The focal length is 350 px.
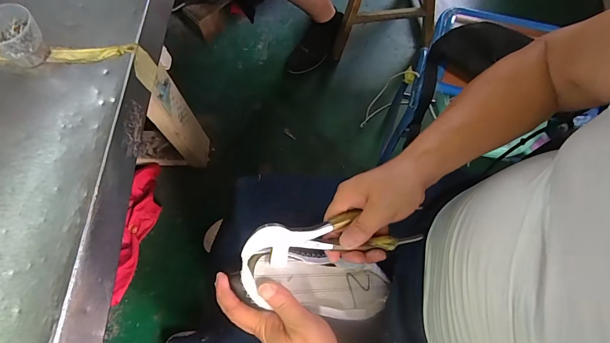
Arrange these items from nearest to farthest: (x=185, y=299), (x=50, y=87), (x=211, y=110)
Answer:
(x=50, y=87)
(x=185, y=299)
(x=211, y=110)

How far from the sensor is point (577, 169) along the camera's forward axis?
285 millimetres

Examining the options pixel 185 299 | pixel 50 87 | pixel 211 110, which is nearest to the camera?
pixel 50 87

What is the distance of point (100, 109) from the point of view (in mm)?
410

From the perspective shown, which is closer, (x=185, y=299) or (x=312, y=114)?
(x=185, y=299)

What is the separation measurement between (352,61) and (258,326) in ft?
3.552

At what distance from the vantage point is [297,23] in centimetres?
116.2

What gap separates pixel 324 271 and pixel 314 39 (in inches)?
38.83

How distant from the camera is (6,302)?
339mm

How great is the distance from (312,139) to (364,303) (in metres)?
0.798

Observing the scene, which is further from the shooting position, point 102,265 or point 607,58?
point 102,265

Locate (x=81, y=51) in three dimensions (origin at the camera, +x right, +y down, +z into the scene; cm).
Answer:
(-28.3, -15.1, 43.7)

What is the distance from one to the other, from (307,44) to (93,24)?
844 millimetres

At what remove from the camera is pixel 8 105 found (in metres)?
0.414

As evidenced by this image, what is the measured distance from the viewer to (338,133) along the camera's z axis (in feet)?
3.888

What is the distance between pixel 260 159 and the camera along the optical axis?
112.7cm

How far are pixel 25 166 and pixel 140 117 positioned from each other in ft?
0.436

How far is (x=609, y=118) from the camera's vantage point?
27.2cm

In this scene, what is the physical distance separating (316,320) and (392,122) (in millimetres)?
910

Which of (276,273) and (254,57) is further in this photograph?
(254,57)

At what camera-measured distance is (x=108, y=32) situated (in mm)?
447

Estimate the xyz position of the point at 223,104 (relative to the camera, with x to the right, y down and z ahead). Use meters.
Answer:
(-0.276, -0.230, 1.179)

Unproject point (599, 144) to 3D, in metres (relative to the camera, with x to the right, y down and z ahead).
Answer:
(0.230, -0.021, 0.270)
